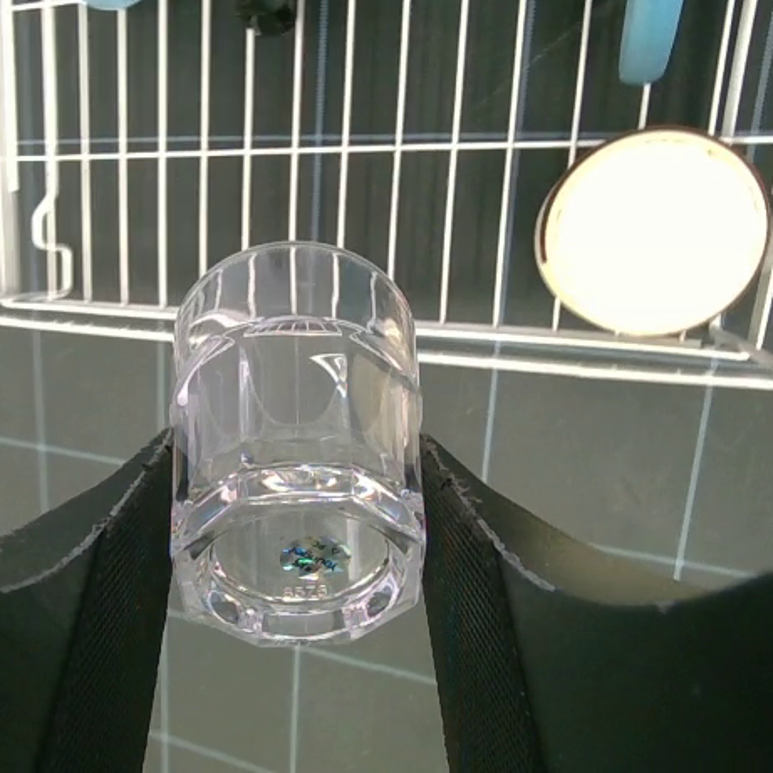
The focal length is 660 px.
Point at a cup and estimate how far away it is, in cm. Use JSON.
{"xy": [295, 408], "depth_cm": 12.6}
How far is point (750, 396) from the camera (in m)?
0.321
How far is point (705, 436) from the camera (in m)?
0.331
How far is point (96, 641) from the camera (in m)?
0.086
